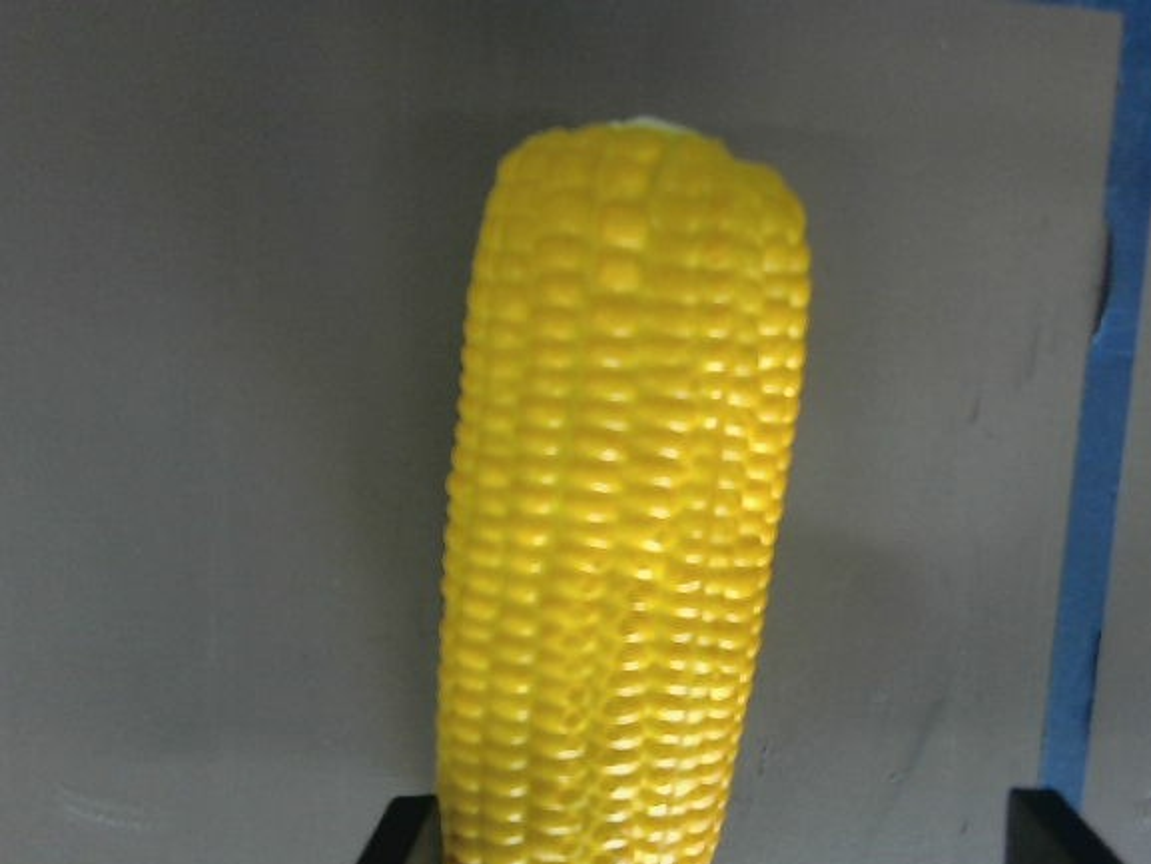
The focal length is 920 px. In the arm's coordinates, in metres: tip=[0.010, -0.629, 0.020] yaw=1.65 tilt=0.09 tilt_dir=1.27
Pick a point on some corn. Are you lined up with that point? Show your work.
Corn: at (635, 324)
Spot straight below the gripper: (715, 813)
Error right in the image ≈ -0.014 m
Error up in the image ≈ 0.083 m
Image right, in the arm's axes = (cos(yaw), sin(yaw)) = (cos(1.65), sin(1.65)) = (-0.079, 0.997)
Image up, in the arm's axes = (-sin(yaw), cos(yaw)) = (-0.997, -0.079)
Move = error right × image right + error up × image up = -0.014 × (-0.079, 0.997) + 0.083 × (-0.997, -0.079) = (-0.082, -0.021) m
Target = tip + move = (0.010, -0.629) + (-0.082, -0.021) = (-0.072, -0.650) m
Length of the move = √((-0.082)² + (-0.021)²) = 0.085 m
Lined up (within 0.02 m)? 0.085 ≥ 0.02, so no
